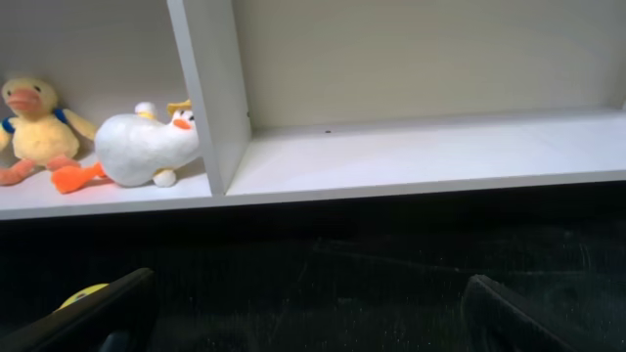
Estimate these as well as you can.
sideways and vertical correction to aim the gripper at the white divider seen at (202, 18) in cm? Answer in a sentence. The move is 10.2 cm left and 6.6 cm up.
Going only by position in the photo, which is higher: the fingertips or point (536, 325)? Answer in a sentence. The fingertips are higher in the photo.
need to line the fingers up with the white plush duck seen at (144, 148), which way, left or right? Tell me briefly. left
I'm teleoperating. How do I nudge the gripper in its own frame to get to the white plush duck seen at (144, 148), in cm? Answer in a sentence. The fingertips will meet the white plush duck seen at (144, 148) after a gripper-frame move of 16.9 cm left, 4.8 cm down and 21.4 cm forward.
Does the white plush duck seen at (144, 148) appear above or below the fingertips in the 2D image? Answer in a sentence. The white plush duck seen at (144, 148) appears above the fingertips in the 2D image.
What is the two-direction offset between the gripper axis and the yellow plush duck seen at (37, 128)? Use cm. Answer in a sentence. To line the gripper up with the yellow plush duck seen at (37, 128) in its own frame, it should move 33.2 cm left and 5.3 cm down.
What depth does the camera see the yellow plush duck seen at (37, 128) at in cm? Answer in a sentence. That's 37.9 cm.
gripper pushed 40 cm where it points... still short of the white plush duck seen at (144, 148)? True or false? false
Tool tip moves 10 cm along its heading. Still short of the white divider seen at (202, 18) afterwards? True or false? true
